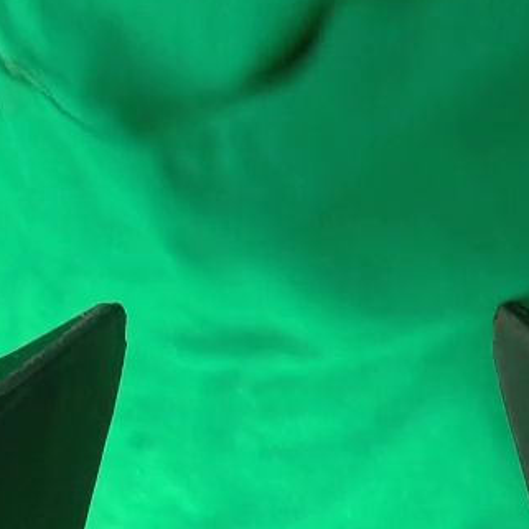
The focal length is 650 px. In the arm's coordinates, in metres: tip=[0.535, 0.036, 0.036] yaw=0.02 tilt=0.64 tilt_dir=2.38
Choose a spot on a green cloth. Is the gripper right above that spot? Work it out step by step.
Green cloth: at (317, 96)
Spot straight below the gripper: (340, 284)
Offset right in the picture ~ -0.005 m
Offset up in the picture ~ 0.047 m
Picture right, in the arm's axes = (cos(yaw), sin(yaw)) = (cos(0.02), sin(0.02)) = (1.000, 0.020)
Picture up, in the arm's axes = (-sin(yaw), cos(yaw)) = (-0.020, 1.000)
Move = offset right * picture right + offset up * picture up = -0.005 * (1.000, 0.020) + 0.047 * (-0.020, 1.000) = (-0.006, 0.047) m
New position = tip + move = (0.535, 0.036) + (-0.006, 0.047) = (0.529, 0.083) m
Length of the move = sqrt((-0.006)**2 + 0.047**2) = 0.047 m
Lined up (within 0.02 m)? 0.047 >= 0.02, so no
